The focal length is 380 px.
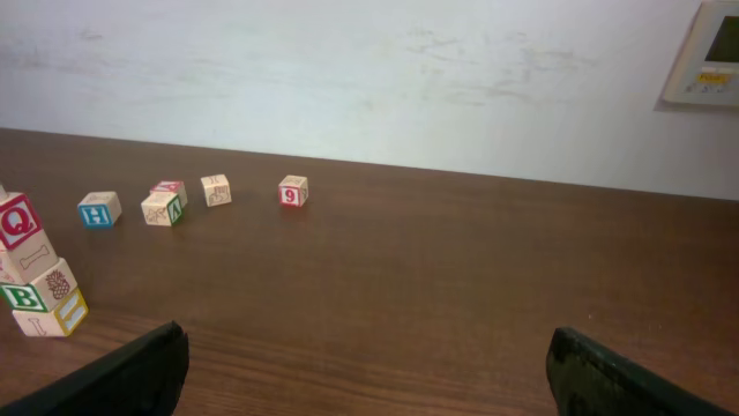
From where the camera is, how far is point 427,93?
1.854 feet

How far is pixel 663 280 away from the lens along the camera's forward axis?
0.399 m

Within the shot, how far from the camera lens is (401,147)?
24.16 inches

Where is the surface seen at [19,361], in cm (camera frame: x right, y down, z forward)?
(-26.4, 11.7, 28.3)

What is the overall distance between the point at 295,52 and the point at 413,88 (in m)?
0.187

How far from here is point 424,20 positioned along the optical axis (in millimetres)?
516

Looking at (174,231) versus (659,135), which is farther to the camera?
(659,135)

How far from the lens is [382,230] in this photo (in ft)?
1.511

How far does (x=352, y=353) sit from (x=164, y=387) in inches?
9.18

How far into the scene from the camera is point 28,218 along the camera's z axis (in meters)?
0.262

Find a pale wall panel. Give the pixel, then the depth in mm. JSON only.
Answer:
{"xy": [707, 52], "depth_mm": 480}

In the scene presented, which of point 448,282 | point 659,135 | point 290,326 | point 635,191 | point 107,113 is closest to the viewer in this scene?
point 290,326

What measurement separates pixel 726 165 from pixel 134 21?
36.27 inches

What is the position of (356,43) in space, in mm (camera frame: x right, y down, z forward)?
(-15, -238, 544)

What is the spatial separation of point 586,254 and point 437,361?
24.9cm

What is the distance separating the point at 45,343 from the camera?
29.6 centimetres

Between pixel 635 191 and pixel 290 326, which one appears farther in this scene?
pixel 635 191

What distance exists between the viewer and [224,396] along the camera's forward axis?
0.265m
